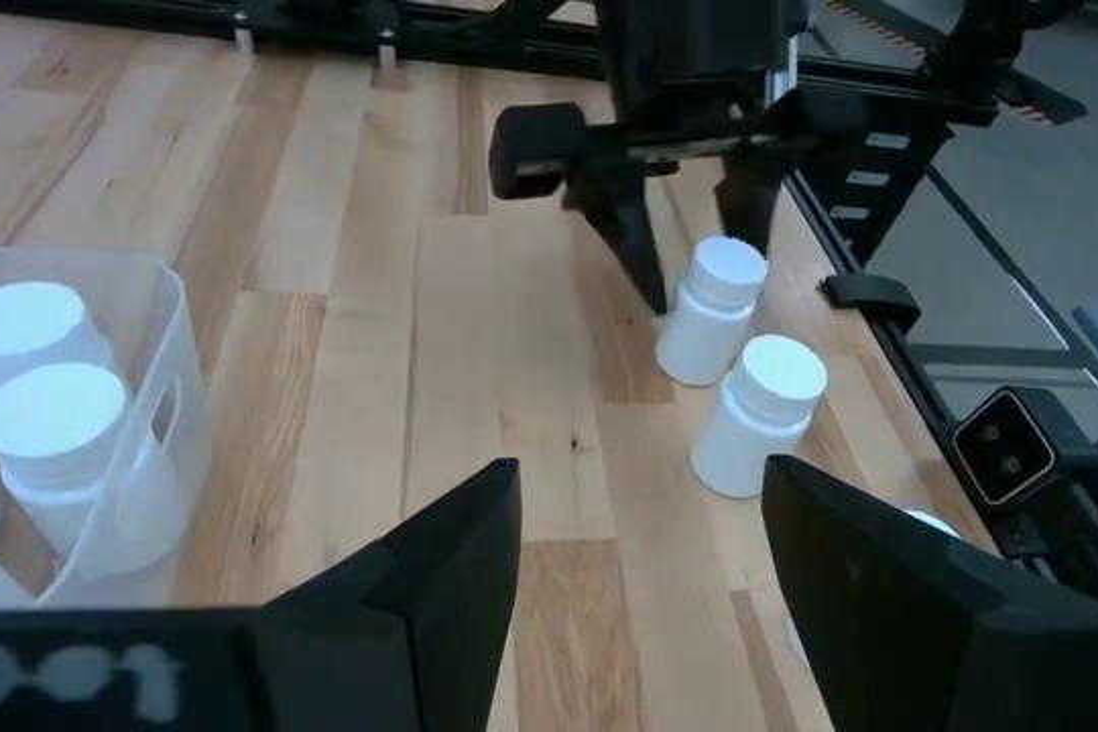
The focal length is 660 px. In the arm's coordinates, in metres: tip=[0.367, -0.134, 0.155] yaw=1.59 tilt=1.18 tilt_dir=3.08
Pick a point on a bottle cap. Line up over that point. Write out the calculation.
Bottle cap: pixel (728, 267)
Where the gripper would land: below the image
Error right in the image ≈ 0.069 m
Error up in the image ≈ 0.194 m
Image right, in the arm's axes = (cos(yaw), sin(yaw)) = (cos(1.59), sin(1.59)) = (-0.019, 1.000)
Image up, in the arm's axes = (-sin(yaw), cos(yaw)) = (-1.000, -0.019)
Move = error right × image right + error up × image up = 0.069 × (-0.019, 1.000) + 0.194 × (-1.000, -0.019) = (-0.195, 0.065) m
New position = tip + move = (0.367, -0.134) + (-0.195, 0.065) = (0.172, -0.069) m
Length of the move = √((-0.195)² + 0.065²) = 0.206 m
Lined up to begin with (within 0.02 m)? 0.206 ≥ 0.02, so no
